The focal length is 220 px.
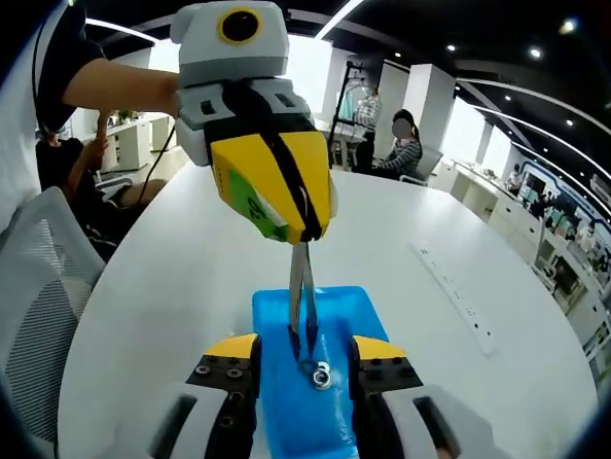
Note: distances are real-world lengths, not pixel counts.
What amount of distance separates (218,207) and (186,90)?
0.34 meters

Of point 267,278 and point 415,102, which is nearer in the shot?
point 267,278

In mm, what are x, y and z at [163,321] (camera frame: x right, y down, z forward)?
(-165, 104, 195)

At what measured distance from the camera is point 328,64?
3327 millimetres

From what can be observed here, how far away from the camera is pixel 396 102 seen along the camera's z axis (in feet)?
12.06

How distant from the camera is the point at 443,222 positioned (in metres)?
0.58

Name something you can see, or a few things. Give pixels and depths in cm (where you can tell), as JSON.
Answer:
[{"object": "tweezers", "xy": [302, 287]}, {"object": "silver washer", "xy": [321, 376], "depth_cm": 17.8}]

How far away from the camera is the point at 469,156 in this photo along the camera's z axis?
13.372ft

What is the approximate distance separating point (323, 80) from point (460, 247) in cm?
422.1

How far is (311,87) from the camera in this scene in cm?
354.8

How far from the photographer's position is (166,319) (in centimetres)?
19.8

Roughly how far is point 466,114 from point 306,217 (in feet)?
19.14

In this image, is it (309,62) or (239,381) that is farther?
(309,62)

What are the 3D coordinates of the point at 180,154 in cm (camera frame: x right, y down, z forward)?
(-218.6, -133.4, 321.0)

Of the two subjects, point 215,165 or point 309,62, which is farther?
point 309,62

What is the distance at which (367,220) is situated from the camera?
19.23 inches

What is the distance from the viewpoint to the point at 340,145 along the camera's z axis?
2.20 metres

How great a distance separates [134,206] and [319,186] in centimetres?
89.0
